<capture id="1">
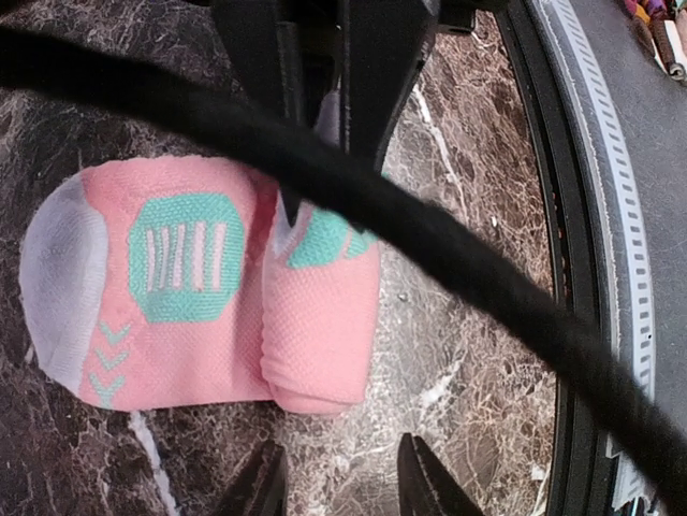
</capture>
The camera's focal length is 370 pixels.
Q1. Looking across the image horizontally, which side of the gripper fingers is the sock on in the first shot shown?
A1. Left.

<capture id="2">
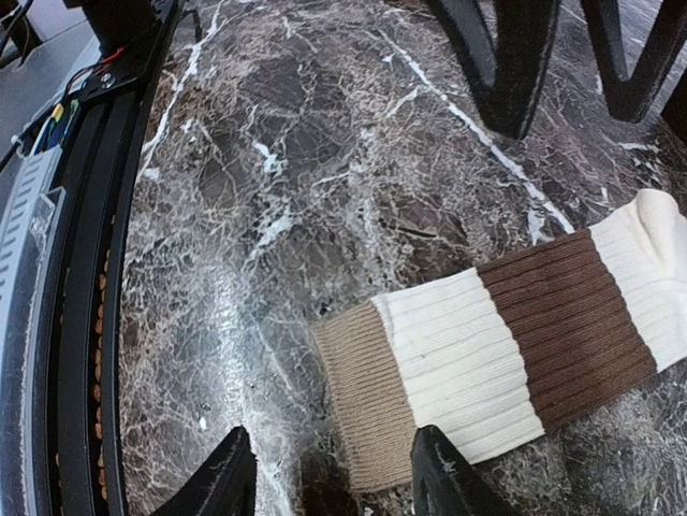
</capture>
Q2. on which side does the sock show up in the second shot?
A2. Right.

